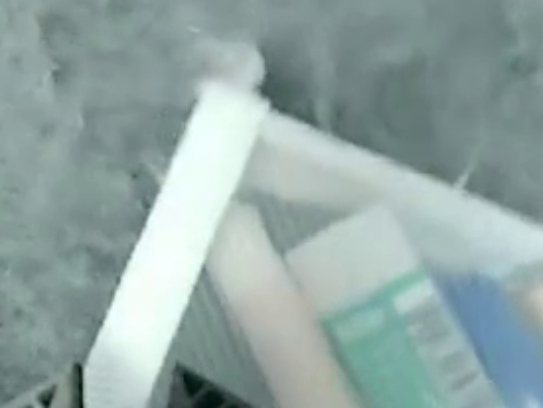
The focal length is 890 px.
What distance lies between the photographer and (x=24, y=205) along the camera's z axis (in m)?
0.173

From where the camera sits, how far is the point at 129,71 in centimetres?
18.6

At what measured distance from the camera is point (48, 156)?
0.177 meters

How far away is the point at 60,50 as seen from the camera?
0.606 ft

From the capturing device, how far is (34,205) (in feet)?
0.568

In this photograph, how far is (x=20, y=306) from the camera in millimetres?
166

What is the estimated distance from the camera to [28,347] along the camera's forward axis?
164 millimetres

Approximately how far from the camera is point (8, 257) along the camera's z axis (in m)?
0.169

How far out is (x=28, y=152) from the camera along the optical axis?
176 mm
